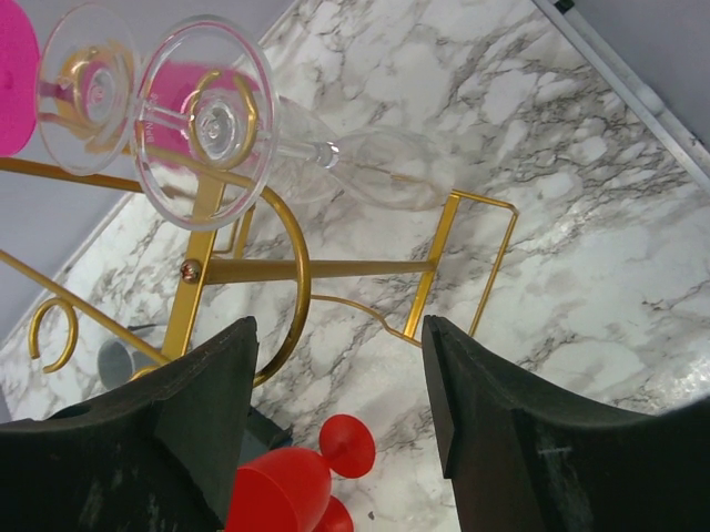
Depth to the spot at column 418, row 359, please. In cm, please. about 47.2 centimeters
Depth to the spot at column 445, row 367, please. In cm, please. about 11.1 centimeters
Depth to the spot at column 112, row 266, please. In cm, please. about 70.7 centimeters
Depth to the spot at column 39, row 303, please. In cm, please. about 81.0 centimeters
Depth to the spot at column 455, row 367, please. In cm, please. about 10.2 centimeters
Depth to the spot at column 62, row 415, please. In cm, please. about 7.2 centimeters
